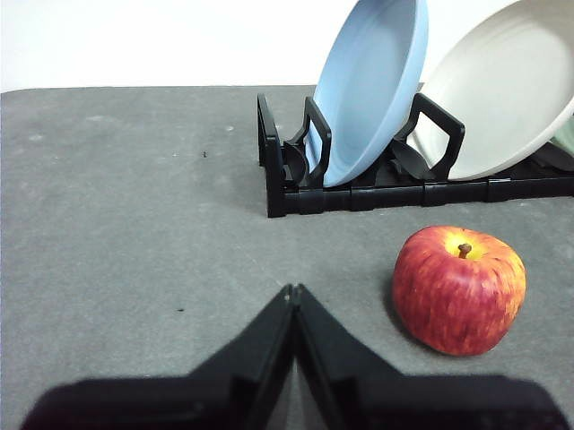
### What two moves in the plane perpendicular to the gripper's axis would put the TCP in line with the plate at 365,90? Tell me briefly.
It's 2.8 inches right and 1.9 inches up.

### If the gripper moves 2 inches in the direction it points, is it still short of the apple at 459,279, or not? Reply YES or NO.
YES.

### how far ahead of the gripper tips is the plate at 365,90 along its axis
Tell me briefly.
Estimated 12.1 inches.

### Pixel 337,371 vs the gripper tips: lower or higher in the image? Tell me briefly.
Pixel 337,371 is lower in the image.

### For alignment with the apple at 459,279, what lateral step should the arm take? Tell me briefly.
About 3.5 inches right.

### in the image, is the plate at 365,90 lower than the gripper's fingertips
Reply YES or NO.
NO.

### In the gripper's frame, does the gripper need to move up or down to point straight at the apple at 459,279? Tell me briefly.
Move down.

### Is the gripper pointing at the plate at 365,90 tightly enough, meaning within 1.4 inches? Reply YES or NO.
NO.

